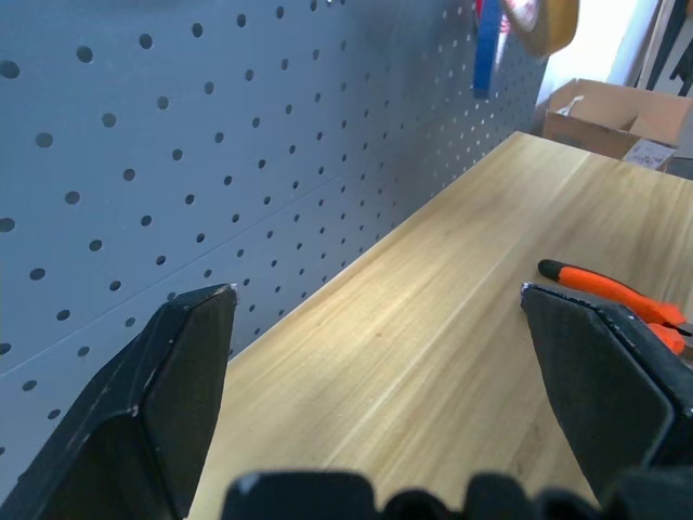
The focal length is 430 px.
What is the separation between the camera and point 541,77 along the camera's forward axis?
1.934 feet

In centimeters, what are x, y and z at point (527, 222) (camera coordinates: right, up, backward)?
(17.5, 3.8, -41.1)

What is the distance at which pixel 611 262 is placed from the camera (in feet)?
1.206

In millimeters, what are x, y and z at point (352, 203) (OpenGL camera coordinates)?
(5, 46, -333)

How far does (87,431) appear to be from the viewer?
2.29 inches

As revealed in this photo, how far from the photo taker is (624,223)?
413mm

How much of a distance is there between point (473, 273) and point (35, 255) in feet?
0.977

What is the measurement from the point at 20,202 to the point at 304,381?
18.4 cm

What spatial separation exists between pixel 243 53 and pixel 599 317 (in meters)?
0.192

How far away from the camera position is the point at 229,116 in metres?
0.212

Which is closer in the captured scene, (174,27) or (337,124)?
(174,27)

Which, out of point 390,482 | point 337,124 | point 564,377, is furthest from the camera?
point 337,124

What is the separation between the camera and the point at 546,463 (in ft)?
0.781

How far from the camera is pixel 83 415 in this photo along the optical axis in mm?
61

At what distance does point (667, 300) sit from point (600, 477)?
330 millimetres

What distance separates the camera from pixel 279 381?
10.99 inches

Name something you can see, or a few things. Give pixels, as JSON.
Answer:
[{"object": "orange-and-black pliers", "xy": [612, 295]}]

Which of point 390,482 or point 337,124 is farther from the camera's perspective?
point 337,124
